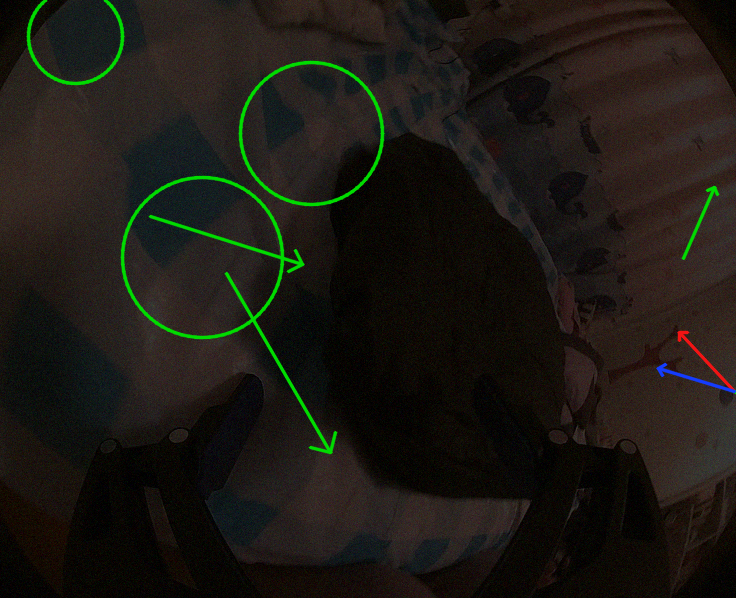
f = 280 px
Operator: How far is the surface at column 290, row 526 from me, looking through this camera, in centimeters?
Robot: 9.9 centimetres.
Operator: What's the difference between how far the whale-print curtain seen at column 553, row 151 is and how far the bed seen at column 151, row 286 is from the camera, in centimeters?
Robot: 77.9 centimetres.
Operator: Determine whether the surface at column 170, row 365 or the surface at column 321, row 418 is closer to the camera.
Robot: The surface at column 170, row 365.
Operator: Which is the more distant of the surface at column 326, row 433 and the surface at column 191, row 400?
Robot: The surface at column 326, row 433.
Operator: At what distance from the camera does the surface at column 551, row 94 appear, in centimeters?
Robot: 69.8 centimetres.
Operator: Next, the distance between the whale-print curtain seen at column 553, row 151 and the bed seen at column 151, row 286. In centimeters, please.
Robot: 130.5 centimetres.
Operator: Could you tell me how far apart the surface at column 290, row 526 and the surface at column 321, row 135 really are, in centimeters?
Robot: 26.0 centimetres.
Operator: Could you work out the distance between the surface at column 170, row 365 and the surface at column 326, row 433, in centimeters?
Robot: 8.1 centimetres.
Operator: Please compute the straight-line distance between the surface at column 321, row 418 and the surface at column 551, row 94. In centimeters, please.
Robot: 127.1 centimetres.
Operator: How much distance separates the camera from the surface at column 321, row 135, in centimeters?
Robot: 19.9 centimetres.
